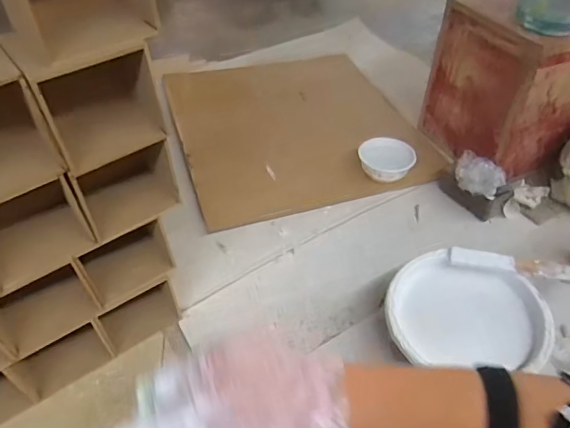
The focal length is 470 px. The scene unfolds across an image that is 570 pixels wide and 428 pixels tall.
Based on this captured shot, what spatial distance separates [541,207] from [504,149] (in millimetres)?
144

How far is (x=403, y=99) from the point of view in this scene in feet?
3.853

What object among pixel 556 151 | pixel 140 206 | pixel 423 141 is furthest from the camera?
pixel 423 141

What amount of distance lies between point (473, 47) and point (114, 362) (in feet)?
2.693

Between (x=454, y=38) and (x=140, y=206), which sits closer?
(x=140, y=206)

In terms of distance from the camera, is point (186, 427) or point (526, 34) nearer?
point (186, 427)

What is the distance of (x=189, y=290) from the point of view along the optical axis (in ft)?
2.599

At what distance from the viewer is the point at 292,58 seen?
53.23 inches

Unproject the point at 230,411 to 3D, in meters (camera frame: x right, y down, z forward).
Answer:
(-0.032, 0.119, 0.286)

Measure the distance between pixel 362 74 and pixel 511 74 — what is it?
0.547 meters

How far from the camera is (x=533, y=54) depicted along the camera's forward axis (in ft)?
2.419

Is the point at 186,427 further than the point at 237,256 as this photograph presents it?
No

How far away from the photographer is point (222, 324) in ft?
2.473

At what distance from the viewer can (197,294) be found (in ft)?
2.582

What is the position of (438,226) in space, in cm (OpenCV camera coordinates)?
(29.4, 2.3, 88.0)

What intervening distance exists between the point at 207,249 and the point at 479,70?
606 mm

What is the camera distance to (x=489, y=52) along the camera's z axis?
828mm

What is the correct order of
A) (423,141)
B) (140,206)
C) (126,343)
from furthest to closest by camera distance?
(423,141) → (126,343) → (140,206)

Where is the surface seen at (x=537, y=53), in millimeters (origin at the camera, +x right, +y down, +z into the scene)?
(403, -256, 727)

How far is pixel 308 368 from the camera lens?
0.317 m

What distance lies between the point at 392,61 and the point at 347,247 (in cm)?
66.4

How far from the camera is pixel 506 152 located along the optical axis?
0.888 meters

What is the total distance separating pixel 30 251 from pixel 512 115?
0.792 metres
